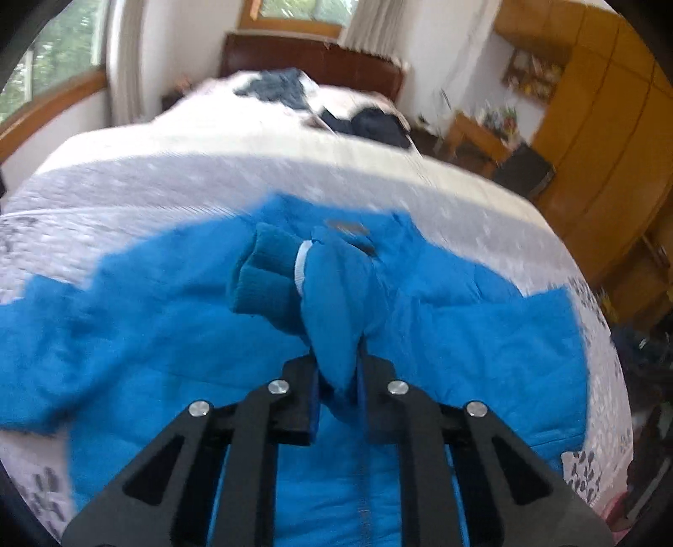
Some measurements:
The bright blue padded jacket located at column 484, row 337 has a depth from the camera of 21.5 cm.
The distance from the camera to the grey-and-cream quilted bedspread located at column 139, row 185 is 27.2 cm.
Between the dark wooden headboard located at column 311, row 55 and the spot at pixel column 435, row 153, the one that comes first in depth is the dark wooden headboard located at column 311, row 55.
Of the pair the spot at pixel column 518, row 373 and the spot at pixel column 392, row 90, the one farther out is the spot at pixel column 392, row 90.
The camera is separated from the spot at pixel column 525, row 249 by 42.3 cm.
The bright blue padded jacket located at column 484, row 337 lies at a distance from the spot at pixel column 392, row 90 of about 266.9 cm.
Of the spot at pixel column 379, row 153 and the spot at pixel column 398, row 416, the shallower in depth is the spot at pixel column 398, row 416.
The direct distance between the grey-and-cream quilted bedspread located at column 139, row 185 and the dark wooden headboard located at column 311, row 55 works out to 241.9 cm.
